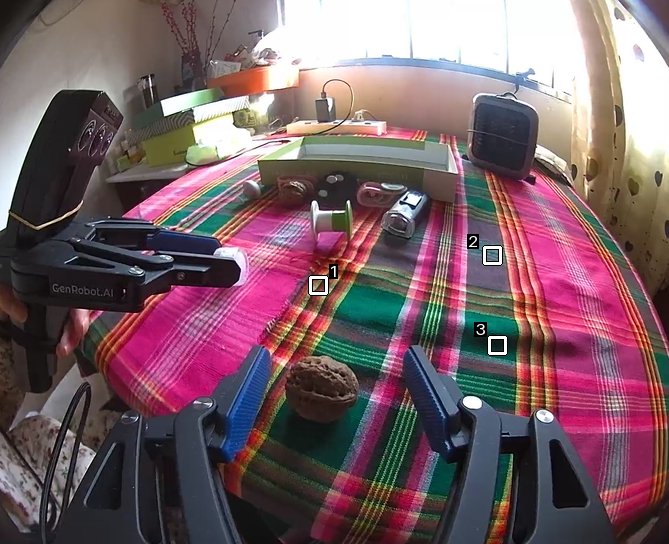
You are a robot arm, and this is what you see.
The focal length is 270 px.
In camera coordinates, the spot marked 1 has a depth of 0.177 m.
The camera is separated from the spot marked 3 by 0.128 m.
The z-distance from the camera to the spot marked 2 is 0.193 m.
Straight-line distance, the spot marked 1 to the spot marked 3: 0.120 m.
